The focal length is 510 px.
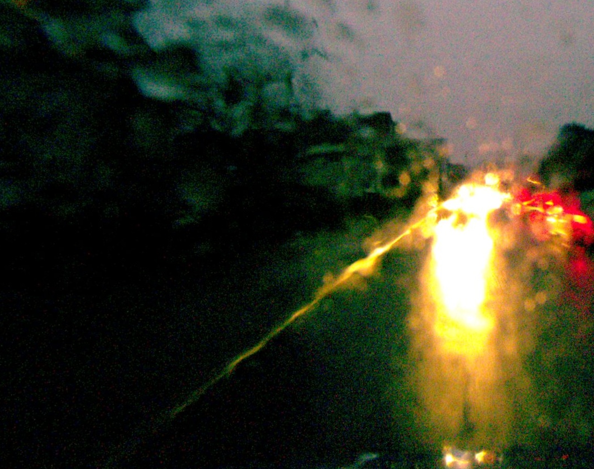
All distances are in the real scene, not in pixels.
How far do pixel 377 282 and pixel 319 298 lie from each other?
2088 mm

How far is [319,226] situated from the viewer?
20124mm

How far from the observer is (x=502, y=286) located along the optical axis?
8.30m

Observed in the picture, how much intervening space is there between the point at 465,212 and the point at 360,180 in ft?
87.3

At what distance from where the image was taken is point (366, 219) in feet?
88.2

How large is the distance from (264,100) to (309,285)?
647 cm

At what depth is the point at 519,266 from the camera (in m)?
10.1

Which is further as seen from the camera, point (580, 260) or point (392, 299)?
point (580, 260)

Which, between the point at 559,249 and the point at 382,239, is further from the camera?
the point at 382,239

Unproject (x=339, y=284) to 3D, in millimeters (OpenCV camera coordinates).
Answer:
(779, 888, 9340)

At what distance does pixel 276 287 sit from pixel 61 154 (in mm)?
6691

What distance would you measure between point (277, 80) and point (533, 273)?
23.5 feet

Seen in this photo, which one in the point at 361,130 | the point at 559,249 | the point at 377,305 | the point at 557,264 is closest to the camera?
the point at 377,305

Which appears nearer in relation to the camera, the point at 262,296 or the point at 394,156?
the point at 262,296

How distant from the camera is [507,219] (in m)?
26.1

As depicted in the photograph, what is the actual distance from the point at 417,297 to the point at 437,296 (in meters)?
0.34

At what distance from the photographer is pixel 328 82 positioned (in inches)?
564

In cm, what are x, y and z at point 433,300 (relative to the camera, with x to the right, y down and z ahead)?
(207, 105, 776)

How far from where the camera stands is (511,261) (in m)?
10.9

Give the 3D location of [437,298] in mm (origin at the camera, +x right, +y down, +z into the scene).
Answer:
(2182, 1041, 7943)

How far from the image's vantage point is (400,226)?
22.9 meters

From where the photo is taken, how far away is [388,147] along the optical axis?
179 ft

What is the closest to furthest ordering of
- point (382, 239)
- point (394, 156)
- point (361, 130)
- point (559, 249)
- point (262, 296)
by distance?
point (262, 296)
point (559, 249)
point (382, 239)
point (361, 130)
point (394, 156)
